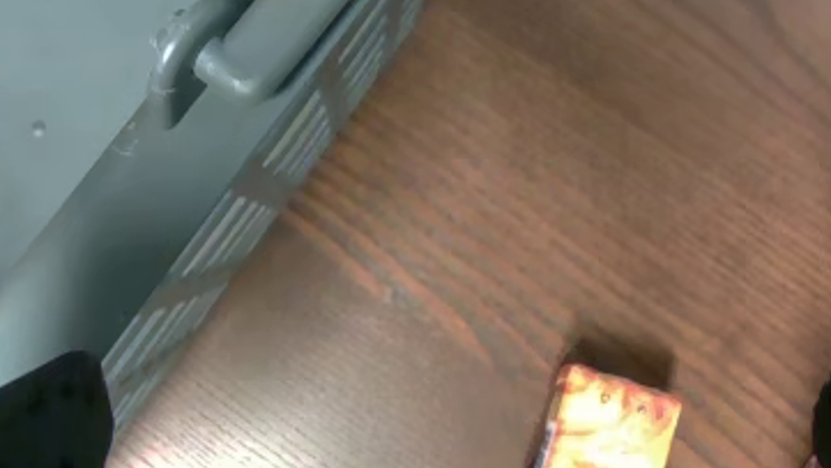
**Question:** Please estimate how far the orange box at pixel (601,453) lies ahead of the gripper tips along its pointing axis. Tell me briefly.
**Answer:** Looks like 160 millimetres.

**Question:** Is the orange box at pixel (601,453) rightward of where the gripper currently is? Reply YES or NO.
**Answer:** YES

